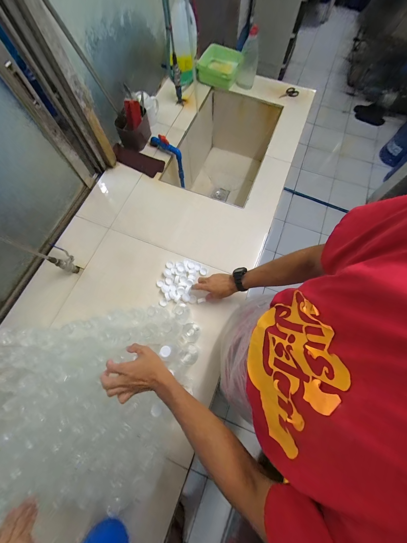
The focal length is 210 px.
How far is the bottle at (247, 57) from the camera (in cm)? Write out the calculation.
Endpoints: (256, 25), (242, 88)
Physical size ~ 30.2 cm
Size in the image = sqrt((256 - 242)**2 + (88 - 25)**2) = 65 px
Depth = focal length * physical size / size in the image = 210 * 30.2 / 65 = 97.6 cm
